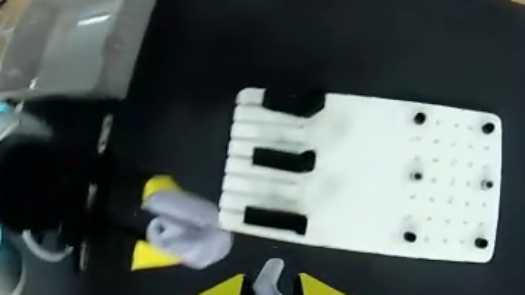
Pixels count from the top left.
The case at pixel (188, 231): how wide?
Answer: roughly 59mm
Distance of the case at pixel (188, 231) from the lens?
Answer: roughly 175mm
